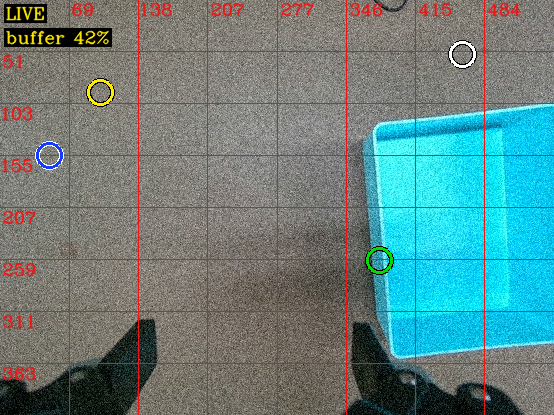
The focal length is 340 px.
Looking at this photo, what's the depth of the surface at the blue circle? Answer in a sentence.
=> From the viewpoint of this photo, the surface at the blue circle is 53.4 centimeters away.
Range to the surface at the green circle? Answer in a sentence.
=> The z-distance from the camera to the surface at the green circle is 48.1 centimeters.
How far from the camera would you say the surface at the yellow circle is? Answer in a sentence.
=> From the lens, the surface at the yellow circle is about 52.4 centimeters away.
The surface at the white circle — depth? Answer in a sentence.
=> From the viewpoint of this photo, the surface at the white circle is 51.1 centimeters away.
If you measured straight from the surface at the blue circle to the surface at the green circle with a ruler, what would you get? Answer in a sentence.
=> Measured in 3D, the distance from the surface at the blue circle to the surface at the green circle is 54.1 centimeters.
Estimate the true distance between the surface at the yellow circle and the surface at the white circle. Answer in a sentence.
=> Measured in 3D, the distance from the surface at the yellow circle to the surface at the white circle is 56.7 centimeters.
